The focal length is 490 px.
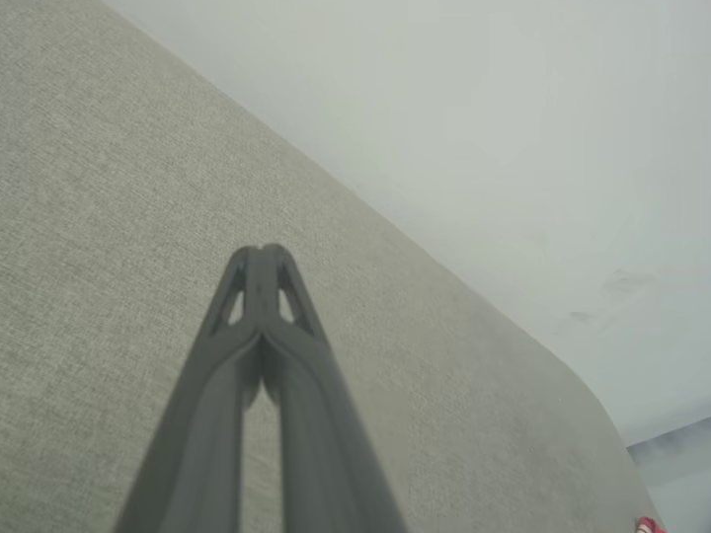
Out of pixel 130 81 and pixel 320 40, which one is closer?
pixel 130 81

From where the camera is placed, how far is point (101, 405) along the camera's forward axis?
0.17m

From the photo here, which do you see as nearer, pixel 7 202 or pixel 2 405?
pixel 2 405

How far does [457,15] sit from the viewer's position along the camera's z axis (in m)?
0.56

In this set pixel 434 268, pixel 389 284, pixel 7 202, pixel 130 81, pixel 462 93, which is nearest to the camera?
pixel 7 202

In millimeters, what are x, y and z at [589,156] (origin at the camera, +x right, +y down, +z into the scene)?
(312, -151, 698)

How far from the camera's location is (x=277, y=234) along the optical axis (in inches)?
12.86

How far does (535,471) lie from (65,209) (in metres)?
0.38

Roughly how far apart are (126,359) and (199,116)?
22.2cm

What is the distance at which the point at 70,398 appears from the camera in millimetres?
166

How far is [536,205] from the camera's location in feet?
2.46

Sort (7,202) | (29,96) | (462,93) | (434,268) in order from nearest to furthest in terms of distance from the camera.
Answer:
(7,202), (29,96), (434,268), (462,93)

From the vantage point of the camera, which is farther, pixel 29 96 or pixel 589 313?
pixel 589 313

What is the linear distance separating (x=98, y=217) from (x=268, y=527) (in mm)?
157

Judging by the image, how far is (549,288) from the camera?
86.6 cm

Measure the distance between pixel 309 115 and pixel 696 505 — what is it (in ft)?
3.48

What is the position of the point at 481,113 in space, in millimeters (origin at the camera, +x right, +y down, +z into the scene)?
(159, -199, 641)

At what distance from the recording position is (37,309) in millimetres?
172

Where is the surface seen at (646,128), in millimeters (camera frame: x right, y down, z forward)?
(376, -182, 678)

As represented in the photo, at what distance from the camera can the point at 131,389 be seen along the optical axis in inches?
7.31

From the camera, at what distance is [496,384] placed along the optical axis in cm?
45.0

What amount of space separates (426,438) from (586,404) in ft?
1.23

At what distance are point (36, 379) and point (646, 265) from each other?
89.0cm
